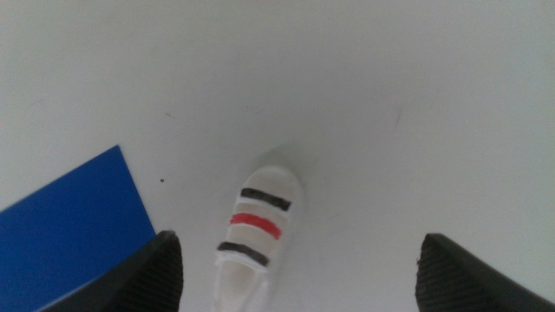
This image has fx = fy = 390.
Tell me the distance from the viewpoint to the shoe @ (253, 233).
28.0 centimeters

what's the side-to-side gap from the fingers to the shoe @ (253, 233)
2.4 centimeters to the left

